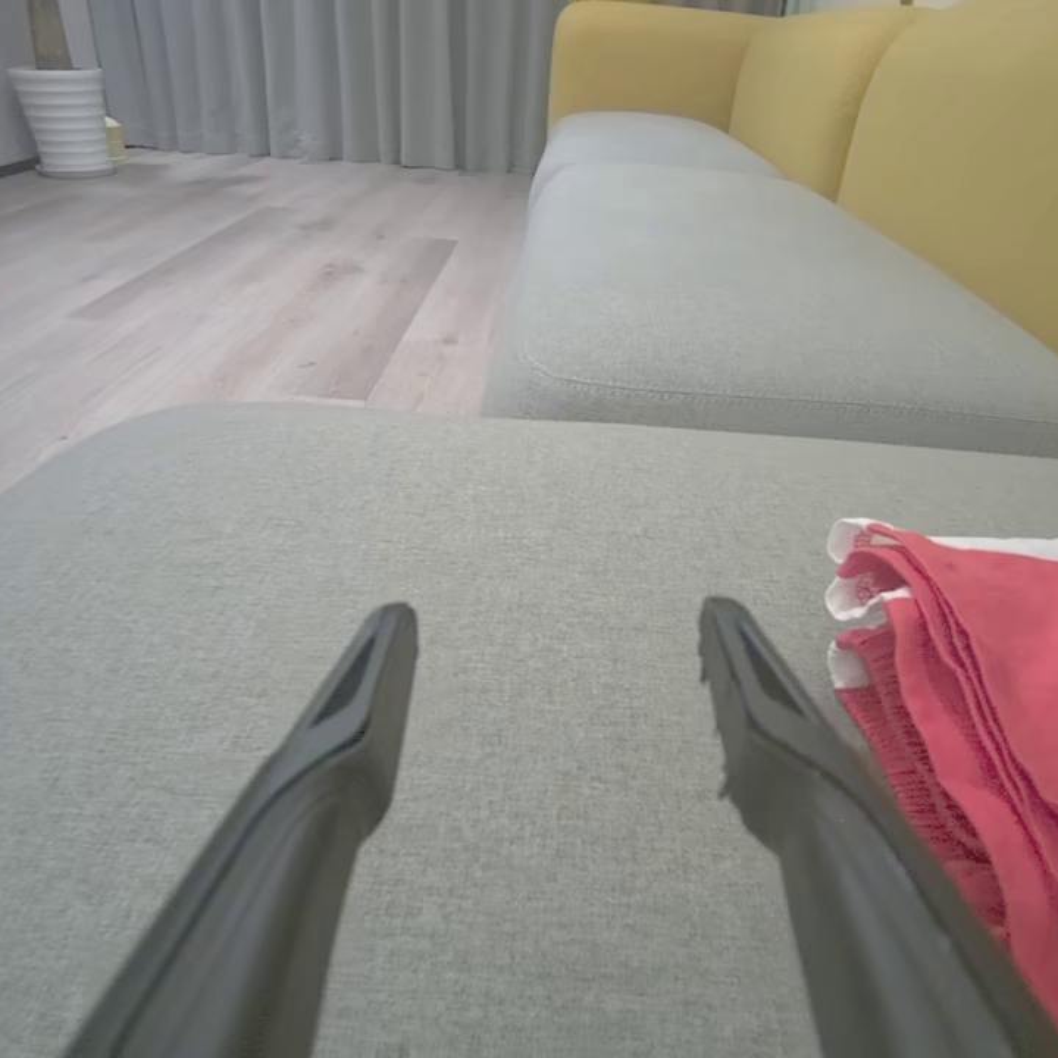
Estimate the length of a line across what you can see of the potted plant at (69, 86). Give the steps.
Physical span ≈ 32.0 cm
Endpoints: (20, 102), (102, 76)
Apparent span = √((102 - 20)² + (102 - 76)²) = 86 px
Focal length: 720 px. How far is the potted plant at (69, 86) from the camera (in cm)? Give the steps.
Distance from the camera = focal length × physical span / apparent span = 720 × 32.0 / 86 = 267.9 cm
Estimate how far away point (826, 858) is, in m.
0.069
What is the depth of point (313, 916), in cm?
6.8
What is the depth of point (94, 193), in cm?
254.0
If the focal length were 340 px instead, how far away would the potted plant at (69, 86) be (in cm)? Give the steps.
Distance from the camera = focal length × physical span / apparent span = 340 × 32.0 / 86 = 126.5 cm
